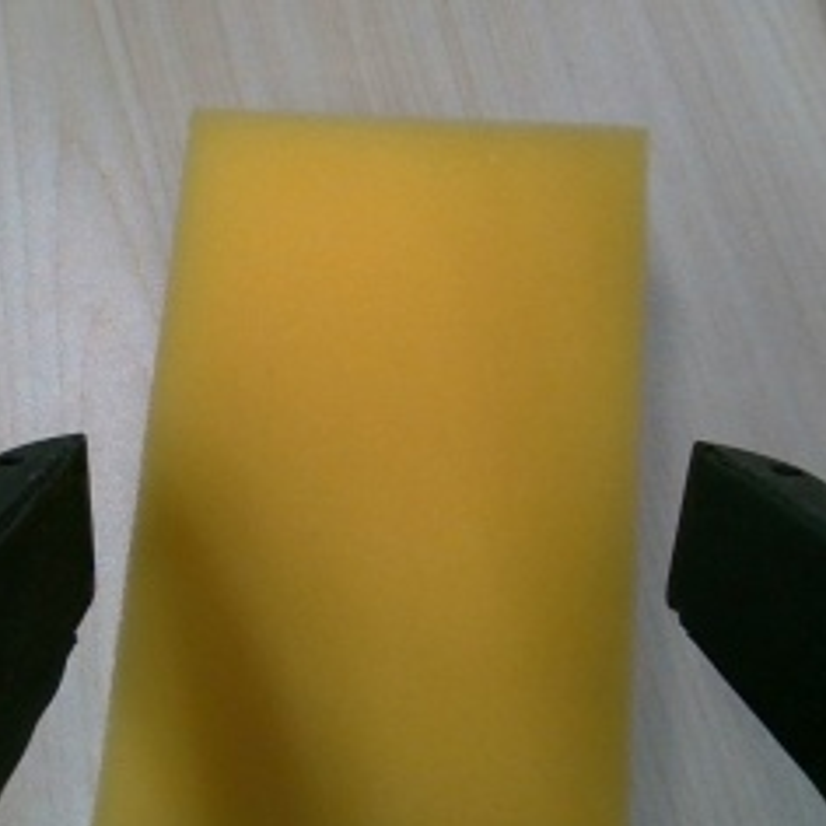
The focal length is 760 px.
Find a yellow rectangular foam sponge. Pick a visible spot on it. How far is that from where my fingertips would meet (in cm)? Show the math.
Where the fingertips would meet: at (366, 463), depth ≈ 11.2 cm
Yellow rectangular foam sponge: at (372, 684), depth ≈ 10.1 cm
Forward = object depth − fingertip depth = 10.1 − 11.2 = -1.1 cm
Right of the fingertips ≈ 0.0 cm
Down from the fingertips ≈ 2.9 cm
Total distance = √(forward² + right² + down²) = √((-1.1)² + 0.0² + 2.9²) = 3.1 cm
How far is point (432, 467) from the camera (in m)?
0.105
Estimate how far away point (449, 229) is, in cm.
11.1
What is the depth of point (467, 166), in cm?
11.2
